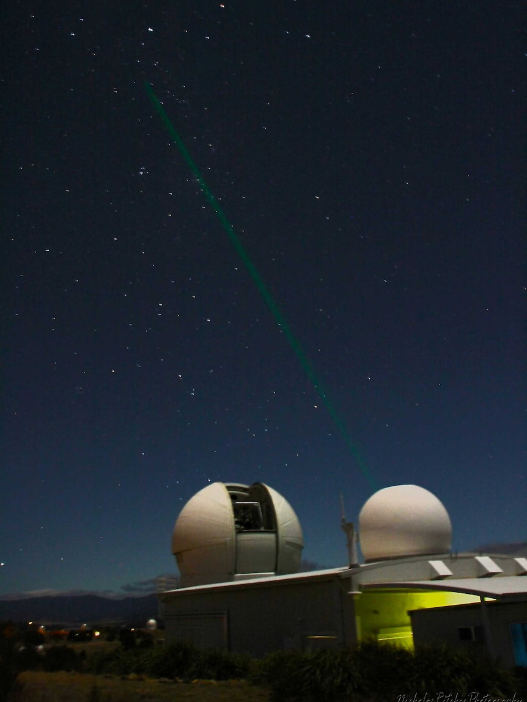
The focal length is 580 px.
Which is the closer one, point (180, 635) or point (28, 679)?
point (28, 679)

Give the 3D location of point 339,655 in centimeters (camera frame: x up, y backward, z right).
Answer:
(-563, -1078, 141)

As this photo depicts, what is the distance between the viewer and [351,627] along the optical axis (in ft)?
42.3

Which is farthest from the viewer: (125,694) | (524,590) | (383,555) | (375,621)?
(383,555)

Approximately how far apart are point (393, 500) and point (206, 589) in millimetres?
6241

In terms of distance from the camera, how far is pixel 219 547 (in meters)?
19.8

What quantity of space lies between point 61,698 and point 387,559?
10181 millimetres

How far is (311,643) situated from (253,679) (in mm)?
2228

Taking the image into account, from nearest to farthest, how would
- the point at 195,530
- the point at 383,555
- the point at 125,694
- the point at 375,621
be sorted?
1. the point at 125,694
2. the point at 375,621
3. the point at 383,555
4. the point at 195,530

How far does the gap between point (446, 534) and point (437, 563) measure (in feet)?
7.73

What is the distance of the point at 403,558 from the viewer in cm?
1645

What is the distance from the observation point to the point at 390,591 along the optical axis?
14.2 m

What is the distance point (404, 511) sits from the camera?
16953 mm

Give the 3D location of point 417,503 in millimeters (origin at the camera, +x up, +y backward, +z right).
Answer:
(-4481, -17188, 4544)

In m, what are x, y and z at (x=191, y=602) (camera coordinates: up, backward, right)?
(-8.01, -18.58, -2.30)

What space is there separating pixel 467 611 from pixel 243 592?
656 cm

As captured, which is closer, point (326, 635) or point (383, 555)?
point (326, 635)

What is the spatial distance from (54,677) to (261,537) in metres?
8.20

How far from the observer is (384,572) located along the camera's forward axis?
13.8 metres

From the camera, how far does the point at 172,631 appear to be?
19.3 meters

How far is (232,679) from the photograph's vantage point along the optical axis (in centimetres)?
1274

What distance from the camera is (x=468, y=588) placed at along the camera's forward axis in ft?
38.2

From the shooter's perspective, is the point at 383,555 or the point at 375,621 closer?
the point at 375,621
